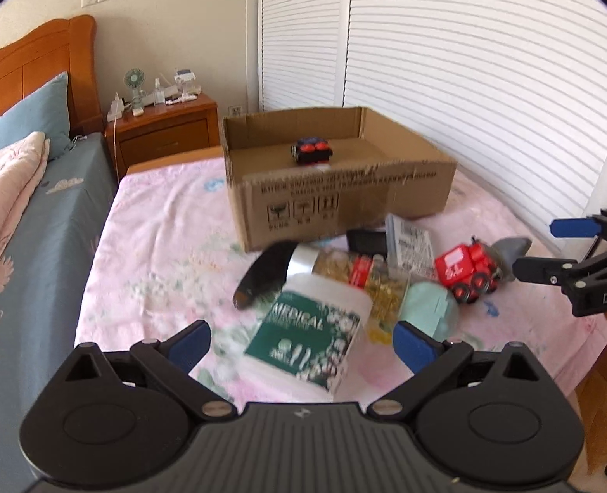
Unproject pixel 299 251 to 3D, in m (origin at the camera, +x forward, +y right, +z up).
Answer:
(0.223, -0.003, -0.004)

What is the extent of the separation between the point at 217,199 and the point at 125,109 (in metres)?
1.085

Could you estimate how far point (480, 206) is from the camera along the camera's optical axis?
0.352m

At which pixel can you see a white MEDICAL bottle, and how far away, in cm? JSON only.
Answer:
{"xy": [312, 336], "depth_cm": 16.6}

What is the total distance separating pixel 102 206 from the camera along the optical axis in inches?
28.64

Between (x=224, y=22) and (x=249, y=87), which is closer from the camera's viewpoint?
(x=224, y=22)

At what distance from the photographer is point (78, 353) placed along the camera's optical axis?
6.9cm

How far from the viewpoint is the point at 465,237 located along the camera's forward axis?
303mm

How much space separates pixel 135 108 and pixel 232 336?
122.0 cm

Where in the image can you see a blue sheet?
(40, 227)

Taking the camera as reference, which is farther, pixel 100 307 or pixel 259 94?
pixel 259 94

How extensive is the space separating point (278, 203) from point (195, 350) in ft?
0.524

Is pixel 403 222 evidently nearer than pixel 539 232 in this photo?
Yes

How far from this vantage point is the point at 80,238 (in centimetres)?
49.2

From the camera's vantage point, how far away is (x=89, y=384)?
5.5 centimetres

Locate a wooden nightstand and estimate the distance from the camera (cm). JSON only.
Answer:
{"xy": [166, 126], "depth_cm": 96.5}

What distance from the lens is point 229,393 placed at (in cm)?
17.5

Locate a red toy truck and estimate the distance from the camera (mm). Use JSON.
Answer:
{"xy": [467, 272], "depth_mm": 215}

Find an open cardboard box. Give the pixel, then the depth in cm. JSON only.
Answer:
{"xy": [344, 196], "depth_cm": 26.8}

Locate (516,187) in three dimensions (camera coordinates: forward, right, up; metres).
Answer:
(0.446, 0.419, 0.118)

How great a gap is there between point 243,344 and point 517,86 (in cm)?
59.5

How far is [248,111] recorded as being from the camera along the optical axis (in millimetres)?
1484
